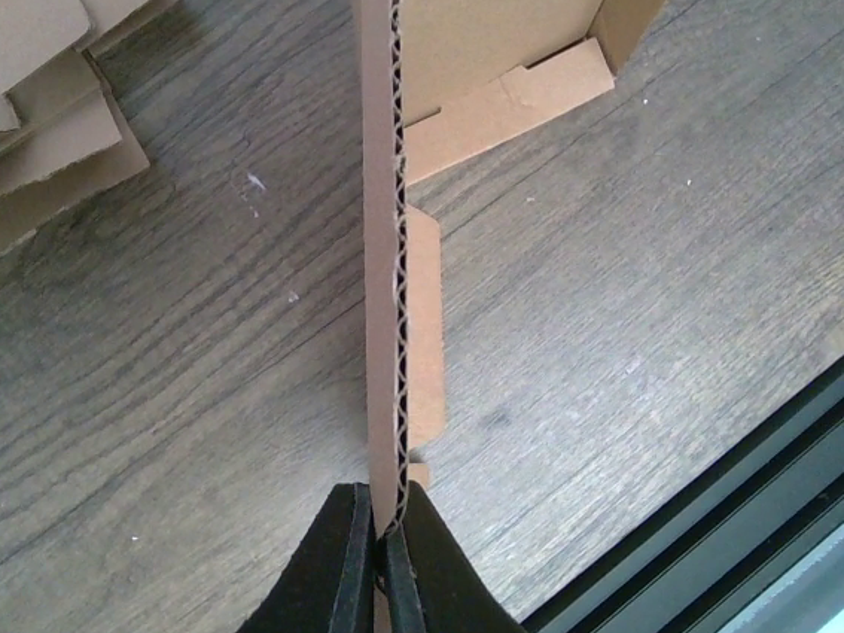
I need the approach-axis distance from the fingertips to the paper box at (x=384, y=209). Estimated 0.009 meters.
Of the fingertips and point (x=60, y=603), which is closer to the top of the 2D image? The fingertips are closer to the top edge than point (x=60, y=603).
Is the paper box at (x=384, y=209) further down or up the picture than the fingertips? In the picture, the paper box at (x=384, y=209) appears further up.
